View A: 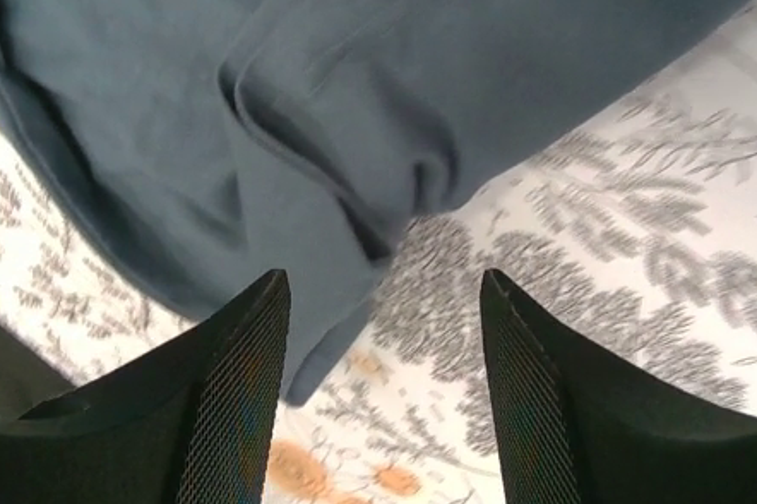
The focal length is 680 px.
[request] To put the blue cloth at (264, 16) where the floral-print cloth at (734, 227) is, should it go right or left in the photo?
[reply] right
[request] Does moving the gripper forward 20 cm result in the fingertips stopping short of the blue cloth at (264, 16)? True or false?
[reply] false
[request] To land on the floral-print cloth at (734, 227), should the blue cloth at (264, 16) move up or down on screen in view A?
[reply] down
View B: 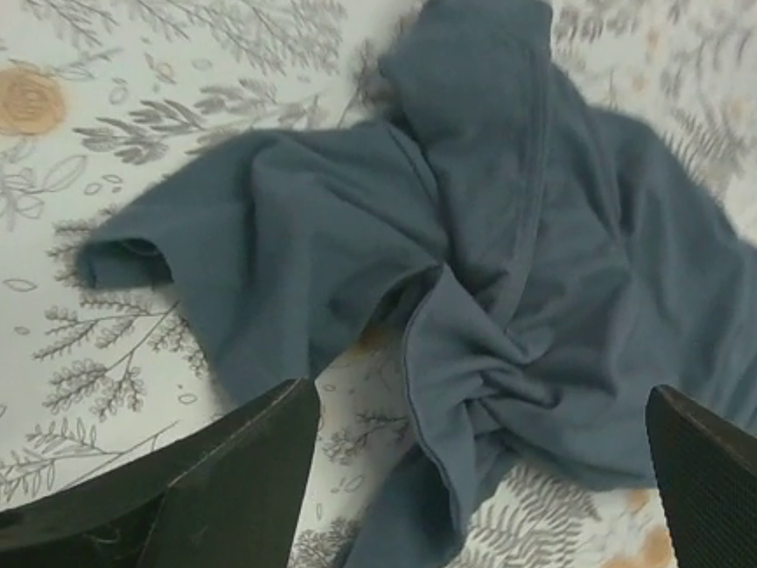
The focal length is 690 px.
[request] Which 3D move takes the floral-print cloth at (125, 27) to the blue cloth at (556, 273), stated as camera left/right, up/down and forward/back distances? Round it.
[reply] right: 19 cm, down: 10 cm, forward: 7 cm
